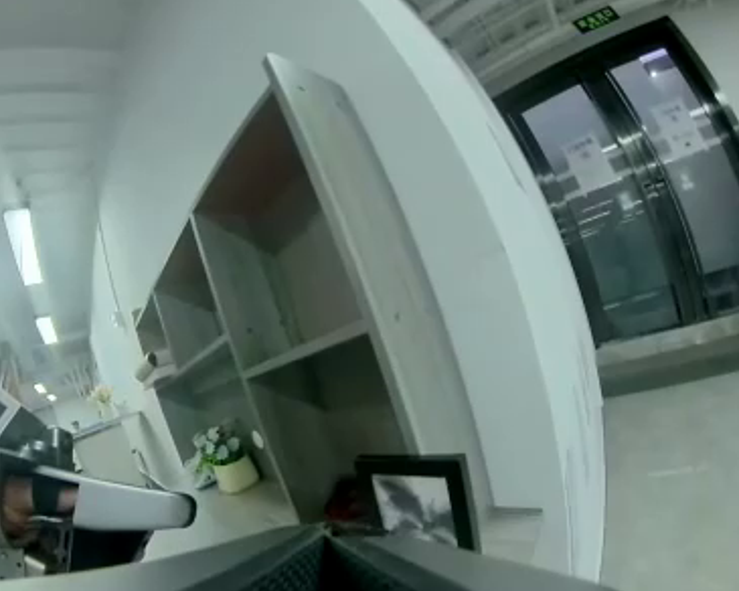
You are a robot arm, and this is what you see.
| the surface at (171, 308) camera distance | 641 millimeters |
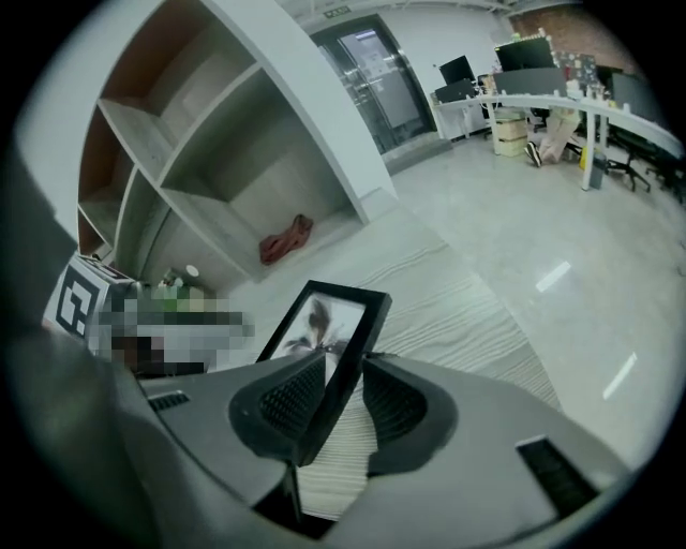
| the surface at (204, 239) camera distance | 238 millimeters |
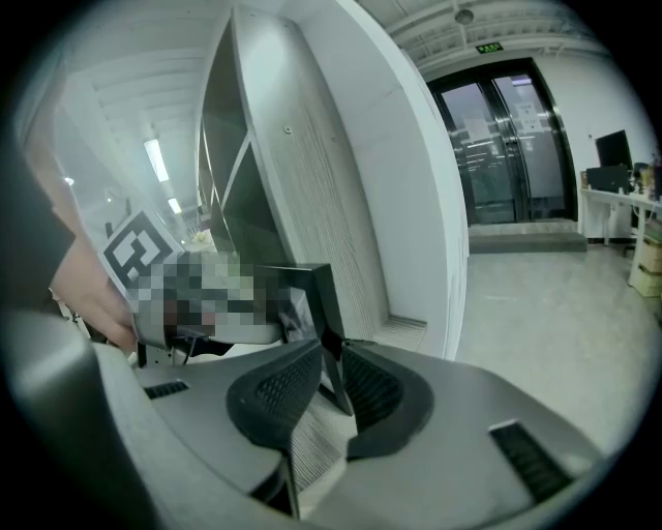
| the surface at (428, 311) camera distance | 200 millimeters |
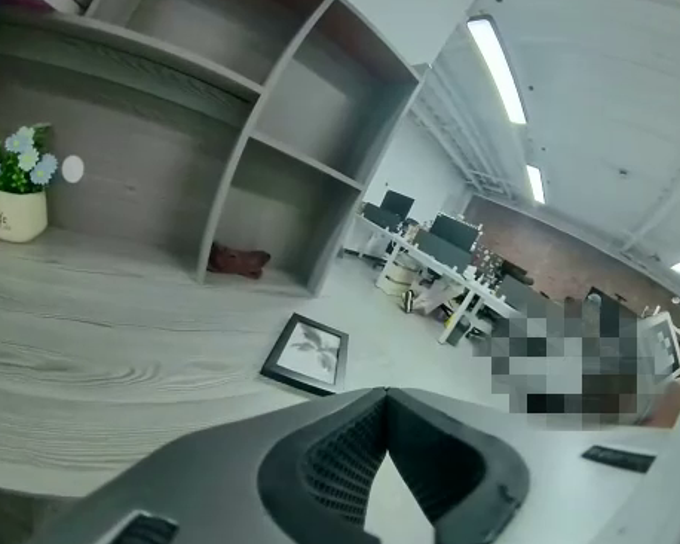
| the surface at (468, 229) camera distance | 2213 millimeters |
